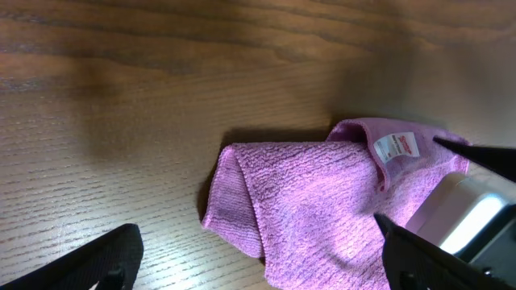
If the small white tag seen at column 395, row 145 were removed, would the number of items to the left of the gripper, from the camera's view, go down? no
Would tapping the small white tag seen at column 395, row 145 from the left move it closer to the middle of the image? no
